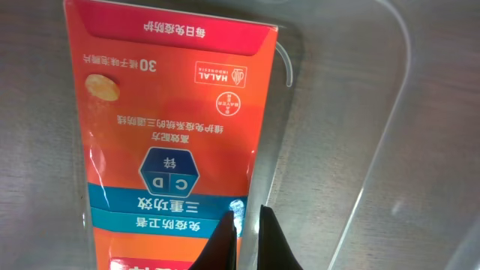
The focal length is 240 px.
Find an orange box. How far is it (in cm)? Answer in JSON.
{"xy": [172, 67], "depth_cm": 8.6}
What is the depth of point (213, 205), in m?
0.105
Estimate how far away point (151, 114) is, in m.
0.091
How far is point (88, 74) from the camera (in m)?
0.085
